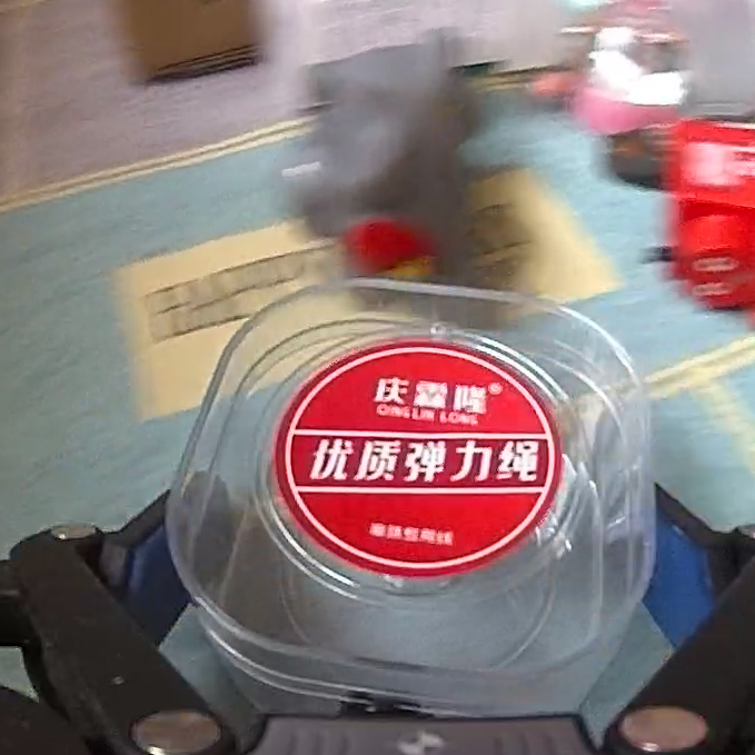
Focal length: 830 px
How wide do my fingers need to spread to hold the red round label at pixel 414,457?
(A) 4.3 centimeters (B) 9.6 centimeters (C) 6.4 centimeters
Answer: A
